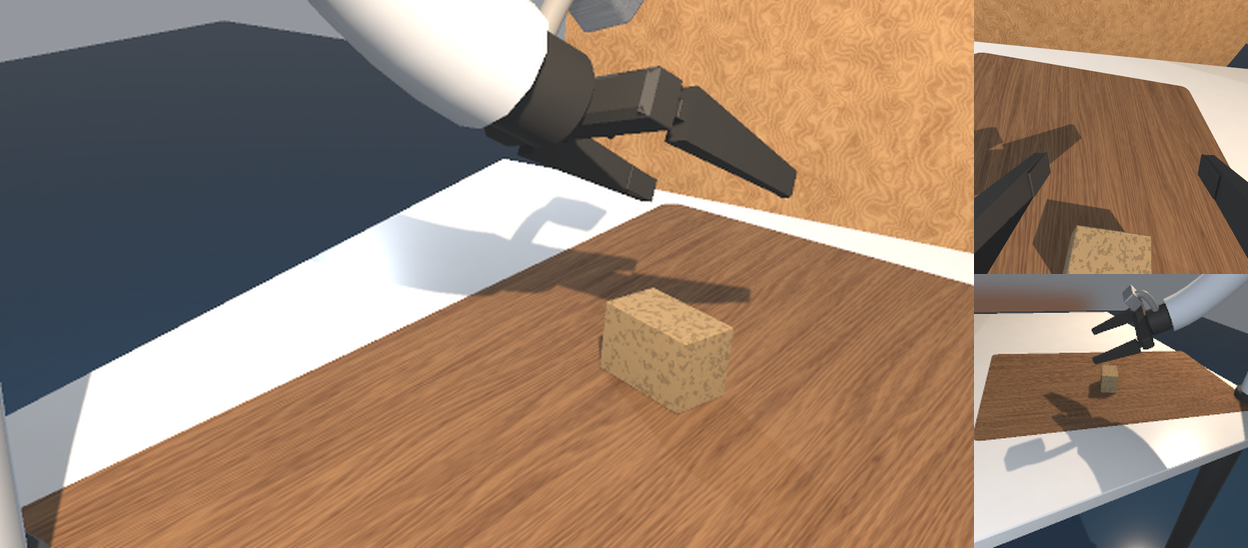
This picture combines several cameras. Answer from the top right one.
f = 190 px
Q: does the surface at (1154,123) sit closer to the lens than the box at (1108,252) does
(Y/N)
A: N
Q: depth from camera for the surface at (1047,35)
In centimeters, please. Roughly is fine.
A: Approximately 50 centimeters.
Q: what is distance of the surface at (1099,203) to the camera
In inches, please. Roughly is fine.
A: 9 inches from the camera.
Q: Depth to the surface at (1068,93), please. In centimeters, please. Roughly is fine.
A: Maybe 31 centimeters.
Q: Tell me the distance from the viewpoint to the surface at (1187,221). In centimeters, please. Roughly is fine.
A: Looks like 23 centimeters.
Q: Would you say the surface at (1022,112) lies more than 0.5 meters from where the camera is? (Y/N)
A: N
